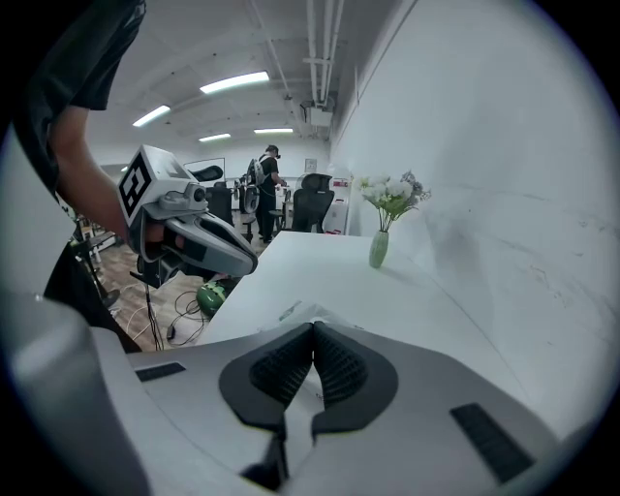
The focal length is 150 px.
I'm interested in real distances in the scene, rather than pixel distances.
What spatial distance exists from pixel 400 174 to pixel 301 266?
2.297 feet

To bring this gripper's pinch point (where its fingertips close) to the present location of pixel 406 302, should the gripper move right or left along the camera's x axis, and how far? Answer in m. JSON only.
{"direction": "right", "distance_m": 0.249}

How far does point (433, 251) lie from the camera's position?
43.5 centimetres

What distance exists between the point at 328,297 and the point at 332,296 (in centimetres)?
1.1

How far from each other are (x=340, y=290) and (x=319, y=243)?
13.34 inches

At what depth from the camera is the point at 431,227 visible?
45.1 centimetres

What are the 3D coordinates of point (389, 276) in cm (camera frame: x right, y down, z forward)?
(25.4, 9.1, 44.6)

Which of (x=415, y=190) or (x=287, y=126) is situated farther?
(x=287, y=126)

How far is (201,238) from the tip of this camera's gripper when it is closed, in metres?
0.12

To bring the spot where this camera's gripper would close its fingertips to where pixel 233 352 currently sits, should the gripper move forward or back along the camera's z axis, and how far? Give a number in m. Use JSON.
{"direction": "back", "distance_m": 0.051}

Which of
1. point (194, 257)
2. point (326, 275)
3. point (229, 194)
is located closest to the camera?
point (194, 257)

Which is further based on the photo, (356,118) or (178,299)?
(356,118)

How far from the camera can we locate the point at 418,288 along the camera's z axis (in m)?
0.39

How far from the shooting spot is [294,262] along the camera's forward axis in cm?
50.8

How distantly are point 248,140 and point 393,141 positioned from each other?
4871 mm

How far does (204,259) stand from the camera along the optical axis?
5.12 inches

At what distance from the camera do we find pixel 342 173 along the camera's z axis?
174.8cm

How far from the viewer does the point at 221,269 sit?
0.14 metres

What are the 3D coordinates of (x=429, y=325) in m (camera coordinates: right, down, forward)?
(0.265, 0.173, 0.259)

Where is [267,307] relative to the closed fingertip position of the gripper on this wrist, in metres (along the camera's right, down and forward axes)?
(-0.092, 0.078, 0.200)

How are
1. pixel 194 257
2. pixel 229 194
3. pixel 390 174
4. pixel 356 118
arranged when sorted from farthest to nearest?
pixel 356 118
pixel 229 194
pixel 390 174
pixel 194 257

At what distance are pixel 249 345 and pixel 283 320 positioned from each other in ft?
0.61

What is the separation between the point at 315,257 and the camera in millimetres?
552

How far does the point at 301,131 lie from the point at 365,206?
13.366ft

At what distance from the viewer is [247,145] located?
388.1 cm

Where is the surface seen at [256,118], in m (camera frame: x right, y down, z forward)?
(-1.678, -3.878, 3.364)

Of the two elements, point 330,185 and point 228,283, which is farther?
point 330,185
